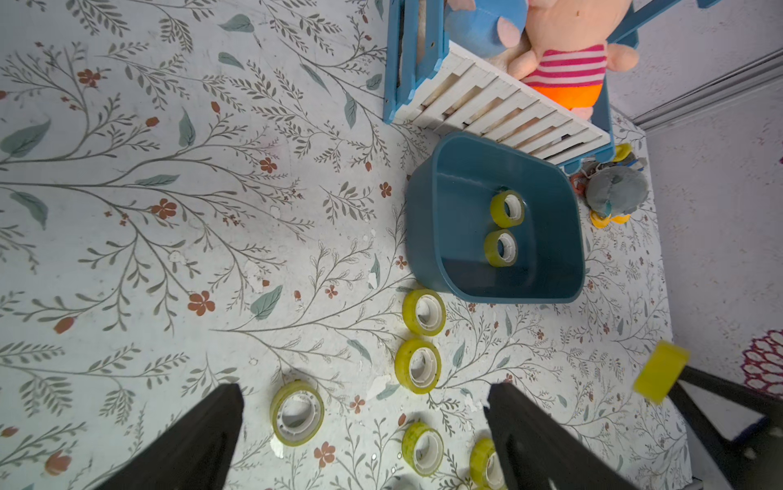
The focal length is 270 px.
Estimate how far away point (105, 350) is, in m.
0.192
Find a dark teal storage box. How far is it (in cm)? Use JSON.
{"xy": [471, 165], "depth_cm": 35.1}
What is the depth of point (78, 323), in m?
0.188
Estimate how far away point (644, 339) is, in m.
0.546
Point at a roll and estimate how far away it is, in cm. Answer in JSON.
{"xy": [297, 404], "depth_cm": 24.2}
